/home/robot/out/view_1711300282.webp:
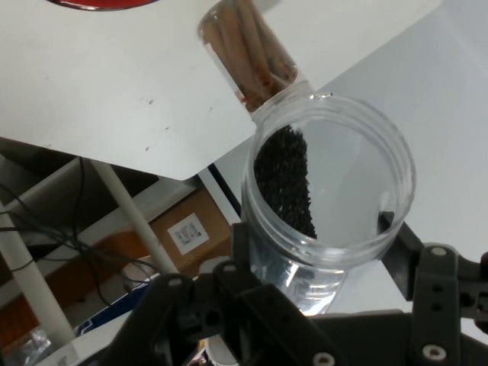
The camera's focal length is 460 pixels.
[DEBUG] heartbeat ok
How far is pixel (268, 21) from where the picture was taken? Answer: About 0.510 m.
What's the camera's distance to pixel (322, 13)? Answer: About 0.575 m.
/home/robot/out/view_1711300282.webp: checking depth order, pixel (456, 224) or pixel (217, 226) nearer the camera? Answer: Pixel (456, 224).
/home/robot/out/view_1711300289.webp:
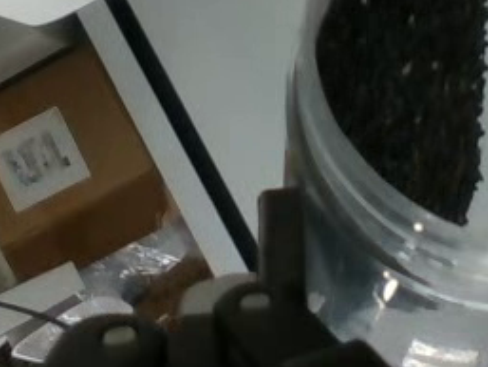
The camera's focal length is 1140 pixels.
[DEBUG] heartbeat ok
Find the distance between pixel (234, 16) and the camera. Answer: About 1.178 m.
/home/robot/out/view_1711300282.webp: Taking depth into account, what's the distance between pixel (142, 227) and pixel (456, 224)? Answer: About 0.773 m.
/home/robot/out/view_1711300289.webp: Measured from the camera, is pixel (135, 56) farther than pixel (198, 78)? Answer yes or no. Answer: No.
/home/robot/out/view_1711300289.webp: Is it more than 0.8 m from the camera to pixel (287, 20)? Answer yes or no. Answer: Yes.
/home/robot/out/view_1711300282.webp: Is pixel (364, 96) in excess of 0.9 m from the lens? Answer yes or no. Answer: Yes.
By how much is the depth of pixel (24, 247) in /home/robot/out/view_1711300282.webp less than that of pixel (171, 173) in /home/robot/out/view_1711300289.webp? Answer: 0.379 m.
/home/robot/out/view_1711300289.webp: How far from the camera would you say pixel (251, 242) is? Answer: About 0.981 m.
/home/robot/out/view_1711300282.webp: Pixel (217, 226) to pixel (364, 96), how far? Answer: About 0.578 m.
